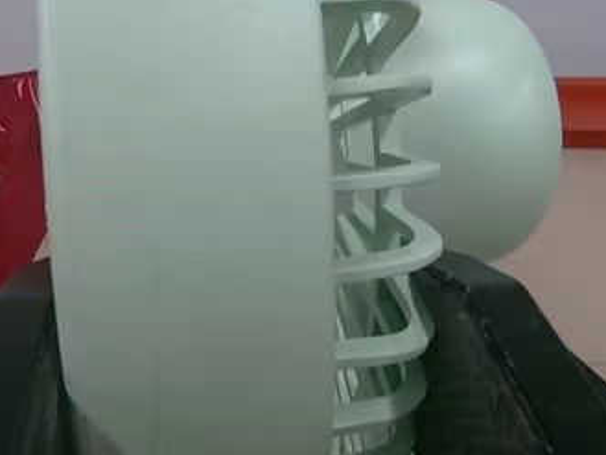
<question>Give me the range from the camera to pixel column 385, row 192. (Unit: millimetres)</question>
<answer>The camera is 82 millimetres from pixel column 385, row 192.</answer>
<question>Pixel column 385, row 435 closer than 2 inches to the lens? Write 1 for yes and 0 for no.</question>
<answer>0</answer>
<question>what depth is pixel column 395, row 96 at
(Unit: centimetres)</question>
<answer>About 8.0 centimetres.</answer>
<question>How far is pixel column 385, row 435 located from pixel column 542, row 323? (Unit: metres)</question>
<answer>I'd say 0.022 metres.</answer>
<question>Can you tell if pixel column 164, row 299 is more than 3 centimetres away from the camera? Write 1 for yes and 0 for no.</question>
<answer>1</answer>
